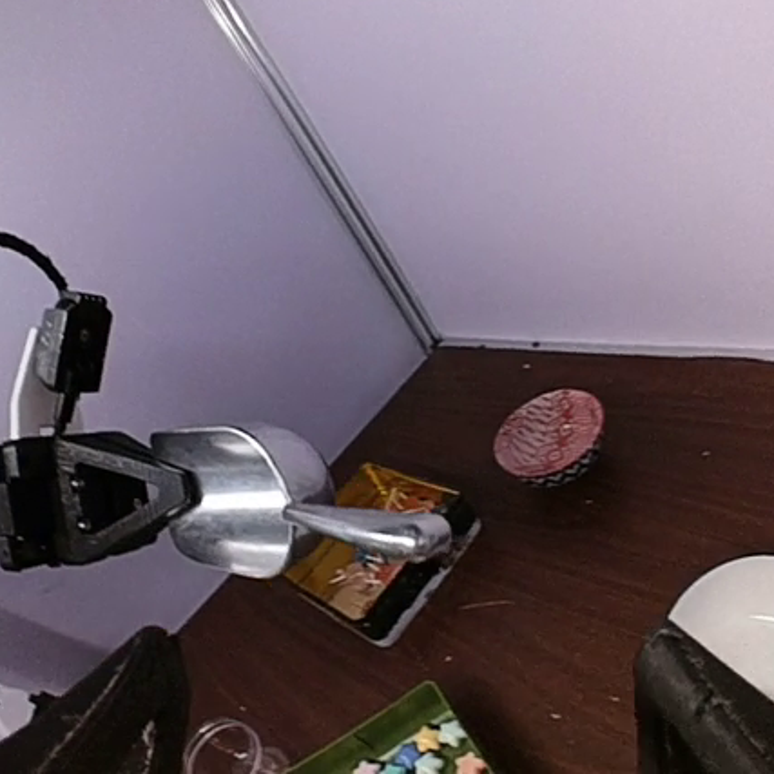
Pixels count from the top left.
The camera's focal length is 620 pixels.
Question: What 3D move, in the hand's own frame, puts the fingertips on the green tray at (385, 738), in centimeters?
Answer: 1.2 to the left; 38.8 down; 19.9 forward

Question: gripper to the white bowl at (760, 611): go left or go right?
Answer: right

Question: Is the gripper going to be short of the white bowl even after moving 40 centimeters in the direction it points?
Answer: no

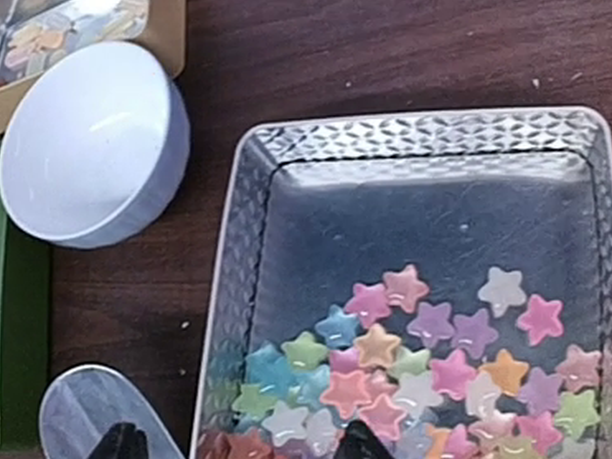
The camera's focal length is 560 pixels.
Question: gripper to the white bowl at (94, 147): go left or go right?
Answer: left

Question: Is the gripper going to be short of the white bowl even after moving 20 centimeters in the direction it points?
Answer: yes

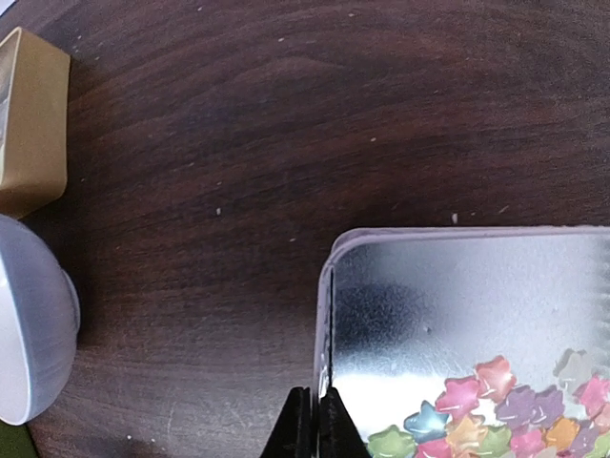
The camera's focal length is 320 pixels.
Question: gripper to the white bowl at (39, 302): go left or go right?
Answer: left

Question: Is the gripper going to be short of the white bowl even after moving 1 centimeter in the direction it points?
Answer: yes

